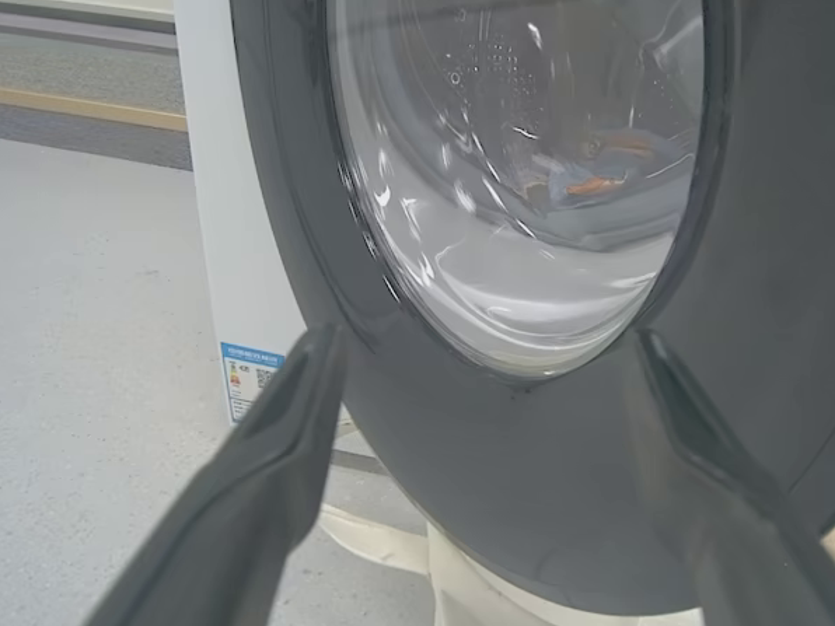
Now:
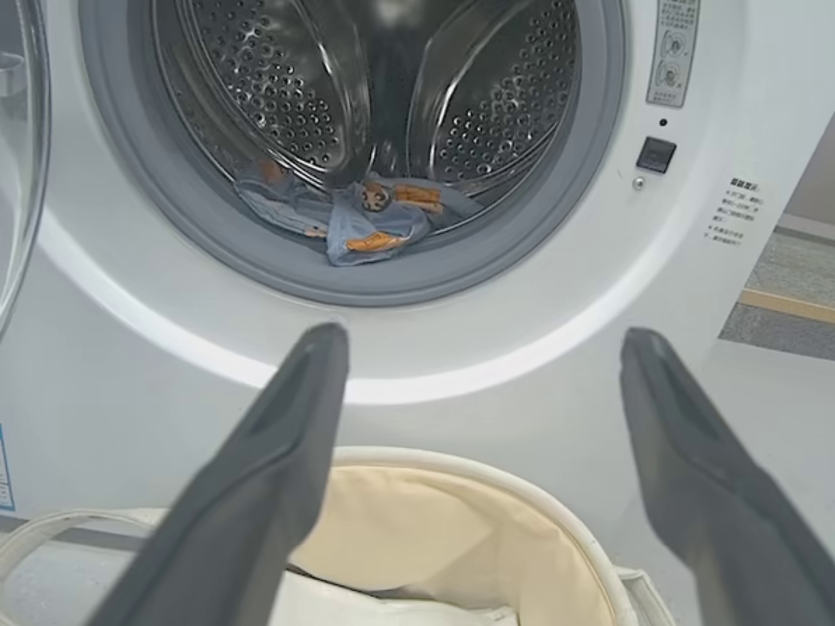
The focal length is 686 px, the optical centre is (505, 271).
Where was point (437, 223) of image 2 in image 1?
[648, 167]
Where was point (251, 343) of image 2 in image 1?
[487, 283]
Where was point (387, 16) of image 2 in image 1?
out of view
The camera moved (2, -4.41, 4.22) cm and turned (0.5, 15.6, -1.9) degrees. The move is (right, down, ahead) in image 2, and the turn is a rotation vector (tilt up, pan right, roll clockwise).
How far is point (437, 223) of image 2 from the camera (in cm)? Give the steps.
Match in image 1: (648, 167)
Lens distortion: small
With the camera's turn undone = (648, 167) rotated by (-0.5, -15.6, 1.9) degrees = (462, 177)
Parallax in y = 177 - 223 = -46 px
Pixels from centre = 177 - 271 = -94 px
Depth = (focal length · move down - pixels from centre · move ahead) / parallax = (686 · (-4.41) - (-94) · 4.22) / (-46) = (-3025.26 - (-396.68)) / (-46) = -2628.58 / (-46) = 57.1 cm
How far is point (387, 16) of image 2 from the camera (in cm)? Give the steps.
Match in image 1: out of view, so can't triangulate
Depth ≈ 72.8 cm
